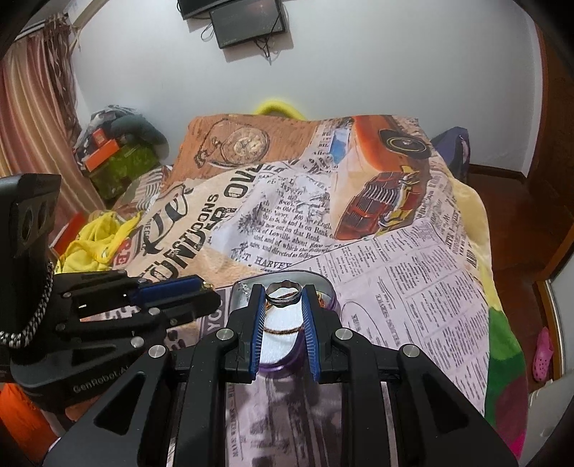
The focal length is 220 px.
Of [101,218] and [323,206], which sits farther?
[101,218]

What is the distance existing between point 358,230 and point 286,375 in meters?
0.196

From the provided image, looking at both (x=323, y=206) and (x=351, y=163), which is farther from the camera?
(x=351, y=163)

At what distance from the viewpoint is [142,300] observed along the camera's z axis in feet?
0.423

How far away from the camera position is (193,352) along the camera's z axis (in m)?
0.070

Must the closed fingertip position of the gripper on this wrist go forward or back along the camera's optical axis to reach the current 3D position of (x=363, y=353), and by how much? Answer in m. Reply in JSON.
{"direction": "back", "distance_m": 0.064}

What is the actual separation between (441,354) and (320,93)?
4.397 ft

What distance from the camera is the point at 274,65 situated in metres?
0.997

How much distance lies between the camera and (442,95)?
857 mm

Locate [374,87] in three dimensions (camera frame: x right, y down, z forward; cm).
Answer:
(54.2, -86.0, 97.6)

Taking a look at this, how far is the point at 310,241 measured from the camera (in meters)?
0.278

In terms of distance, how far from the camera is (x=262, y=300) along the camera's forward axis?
0.345ft

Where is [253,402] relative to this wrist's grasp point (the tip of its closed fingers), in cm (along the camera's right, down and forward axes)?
(-2.3, 9.9, 1.6)

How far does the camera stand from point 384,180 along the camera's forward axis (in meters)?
0.363

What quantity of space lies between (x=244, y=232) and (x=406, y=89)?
1.321 metres

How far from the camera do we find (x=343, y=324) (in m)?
0.188

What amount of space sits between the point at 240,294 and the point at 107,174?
1625mm

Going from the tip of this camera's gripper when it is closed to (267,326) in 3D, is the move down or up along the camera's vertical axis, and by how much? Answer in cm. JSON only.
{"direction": "down", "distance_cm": 3.7}

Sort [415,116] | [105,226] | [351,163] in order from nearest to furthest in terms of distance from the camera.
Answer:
1. [351,163]
2. [105,226]
3. [415,116]

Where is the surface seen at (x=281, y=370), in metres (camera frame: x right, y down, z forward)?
(0.001, 0.104, 0.152)

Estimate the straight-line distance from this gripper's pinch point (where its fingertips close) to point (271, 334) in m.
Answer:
0.056

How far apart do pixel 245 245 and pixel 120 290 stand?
0.177 meters

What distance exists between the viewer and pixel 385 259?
224mm

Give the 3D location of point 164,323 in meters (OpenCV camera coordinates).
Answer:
(-0.064, 0.048, 0.104)

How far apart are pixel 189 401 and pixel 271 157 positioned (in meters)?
0.523

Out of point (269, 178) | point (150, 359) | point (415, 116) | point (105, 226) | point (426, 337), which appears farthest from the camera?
point (415, 116)
